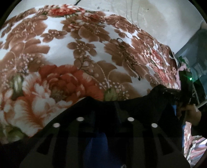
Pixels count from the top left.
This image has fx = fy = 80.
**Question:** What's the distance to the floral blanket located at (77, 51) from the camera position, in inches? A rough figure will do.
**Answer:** 7

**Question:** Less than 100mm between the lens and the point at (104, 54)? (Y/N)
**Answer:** N.

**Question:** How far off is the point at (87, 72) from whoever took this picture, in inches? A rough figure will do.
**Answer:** 6

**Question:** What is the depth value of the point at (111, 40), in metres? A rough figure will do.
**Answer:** 0.29

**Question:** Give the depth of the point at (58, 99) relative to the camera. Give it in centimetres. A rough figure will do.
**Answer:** 11

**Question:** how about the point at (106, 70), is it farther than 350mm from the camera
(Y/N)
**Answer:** N.

